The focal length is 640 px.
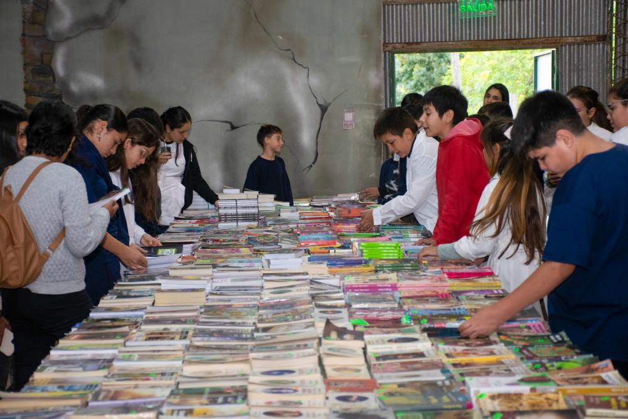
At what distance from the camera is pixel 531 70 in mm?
16859

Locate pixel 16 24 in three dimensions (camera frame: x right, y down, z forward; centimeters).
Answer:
(-352, -219, 759)

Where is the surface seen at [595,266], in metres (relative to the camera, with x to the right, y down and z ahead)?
(0.83, 0.17, 1.90)

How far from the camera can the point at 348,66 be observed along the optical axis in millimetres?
7762

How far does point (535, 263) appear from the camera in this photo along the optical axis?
2.74 m

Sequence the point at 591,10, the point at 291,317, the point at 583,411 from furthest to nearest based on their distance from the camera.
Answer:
the point at 591,10 → the point at 291,317 → the point at 583,411

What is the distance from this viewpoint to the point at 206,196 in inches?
223

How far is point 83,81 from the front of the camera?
7.88 meters

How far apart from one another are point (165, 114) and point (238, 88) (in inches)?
104

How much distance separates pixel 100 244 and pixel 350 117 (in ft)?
17.0

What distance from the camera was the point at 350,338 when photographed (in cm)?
193

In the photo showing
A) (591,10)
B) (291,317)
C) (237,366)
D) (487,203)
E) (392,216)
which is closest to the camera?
(237,366)

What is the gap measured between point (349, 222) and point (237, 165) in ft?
12.3

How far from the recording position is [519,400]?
1530 mm

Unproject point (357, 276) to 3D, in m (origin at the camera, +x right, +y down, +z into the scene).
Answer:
(0.19, 0.28, 2.75)

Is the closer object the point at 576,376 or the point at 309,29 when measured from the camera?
the point at 576,376

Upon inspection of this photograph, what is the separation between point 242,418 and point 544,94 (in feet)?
4.01

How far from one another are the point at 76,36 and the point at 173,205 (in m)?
3.81

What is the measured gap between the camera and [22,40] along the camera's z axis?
25.2 feet

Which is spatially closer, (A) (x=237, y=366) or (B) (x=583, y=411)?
(B) (x=583, y=411)

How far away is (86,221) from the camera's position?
2432mm

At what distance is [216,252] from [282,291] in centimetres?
92

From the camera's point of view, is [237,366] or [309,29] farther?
[309,29]
